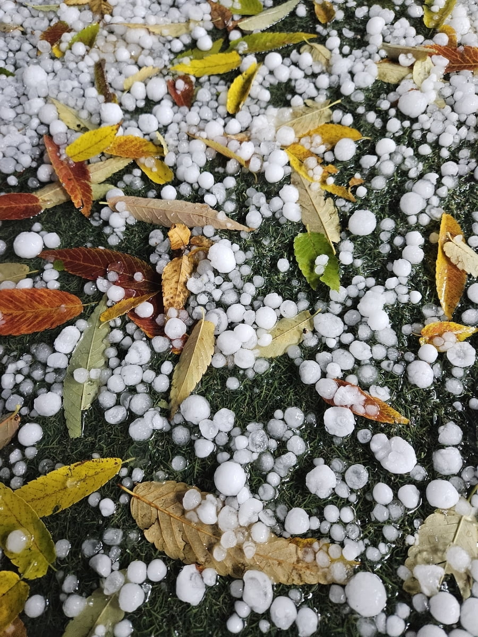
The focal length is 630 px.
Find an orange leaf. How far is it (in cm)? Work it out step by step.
Location: (448, 270)
Endpoints: (444, 213), (449, 317)
Size in the image = sqrt((449 - 444)**2 + (317 - 213)**2) = 104 px
Real size ~ 4.9 cm
Distance = focal length * real size / size in the image = 630 * 4.9 / 104 = 29.7 cm
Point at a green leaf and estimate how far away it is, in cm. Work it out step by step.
Location: (87, 361)
Endpoints: (69, 435), (102, 299)
Size in the image = sqrt((102 - 69)**2 + (435 - 299)**2) = 140 px
Real size ~ 6.4 cm
Distance = focal length * real size / size in the image = 630 * 6.4 / 140 = 28.8 cm
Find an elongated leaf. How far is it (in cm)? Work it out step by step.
Location: (206, 537)
Endpoints: (131, 508), (346, 579)
Size in the image = sqrt((346 - 131)**2 + (579 - 508)**2) = 226 px
Real size ~ 9.3 cm
Distance = focal length * real size / size in the image = 630 * 9.3 / 226 = 25.9 cm
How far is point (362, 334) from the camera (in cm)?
28.9
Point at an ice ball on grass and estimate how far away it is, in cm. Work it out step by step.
Location: (366, 594)
Endpoints: (357, 573), (375, 615)
Size in the image = sqrt((375 - 357)**2 + (615 - 573)**2) = 46 px
Real size ~ 1.8 cm
Distance = focal length * real size / size in the image = 630 * 1.8 / 46 = 24.7 cm
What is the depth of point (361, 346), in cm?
28.5
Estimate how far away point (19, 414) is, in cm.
28.5
